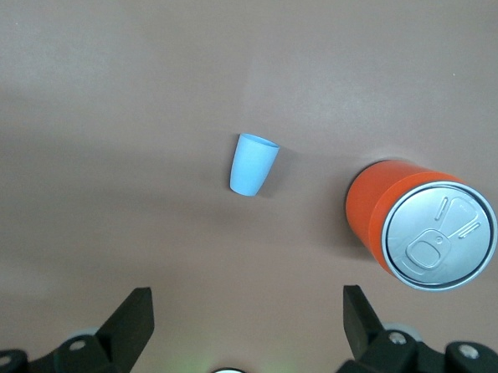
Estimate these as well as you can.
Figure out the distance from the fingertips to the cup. The gap from the gripper tips to the cup is around 16.9in.
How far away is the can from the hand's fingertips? Distance from the claw tips to the can is estimated at 14.7in.
